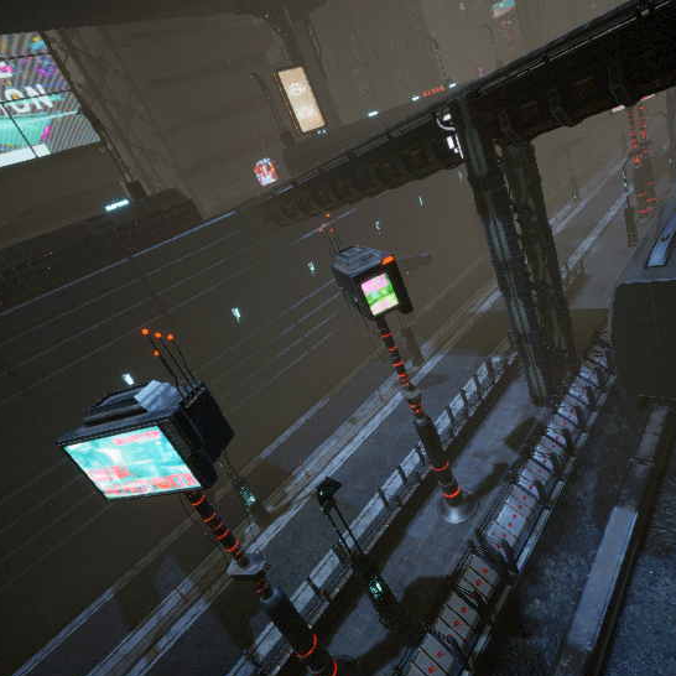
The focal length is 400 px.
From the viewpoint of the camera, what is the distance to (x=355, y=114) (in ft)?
134

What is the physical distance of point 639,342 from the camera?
13513 mm

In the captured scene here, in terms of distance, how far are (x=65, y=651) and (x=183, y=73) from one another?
35.8 meters

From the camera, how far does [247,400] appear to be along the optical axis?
21.5 metres

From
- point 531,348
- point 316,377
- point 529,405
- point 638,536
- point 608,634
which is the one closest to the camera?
point 608,634

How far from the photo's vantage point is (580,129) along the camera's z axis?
49.9 metres

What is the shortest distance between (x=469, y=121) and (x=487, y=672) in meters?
15.1

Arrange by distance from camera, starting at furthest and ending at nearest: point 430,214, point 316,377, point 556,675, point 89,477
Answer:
point 430,214
point 316,377
point 556,675
point 89,477

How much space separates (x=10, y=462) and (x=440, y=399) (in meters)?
18.2

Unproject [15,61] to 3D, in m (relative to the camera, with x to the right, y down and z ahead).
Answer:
(-18.53, -15.94, 23.32)

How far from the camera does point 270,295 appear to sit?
886 inches

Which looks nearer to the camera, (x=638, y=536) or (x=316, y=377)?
(x=638, y=536)

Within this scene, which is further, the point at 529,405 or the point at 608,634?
the point at 529,405

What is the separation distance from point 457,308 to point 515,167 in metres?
14.5

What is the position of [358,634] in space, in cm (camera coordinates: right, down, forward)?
(61, 852, 1141)

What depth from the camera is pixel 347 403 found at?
23.0 m

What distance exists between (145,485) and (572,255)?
30.2 meters

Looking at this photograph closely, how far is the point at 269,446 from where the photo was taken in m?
22.4

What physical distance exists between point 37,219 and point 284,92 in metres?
17.4

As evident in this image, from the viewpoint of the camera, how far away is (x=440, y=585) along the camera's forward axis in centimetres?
1163

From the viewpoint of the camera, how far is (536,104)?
34.0 feet

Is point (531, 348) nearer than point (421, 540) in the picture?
No

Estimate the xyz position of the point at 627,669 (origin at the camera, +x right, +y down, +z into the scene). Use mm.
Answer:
(6825, 7804, 9162)
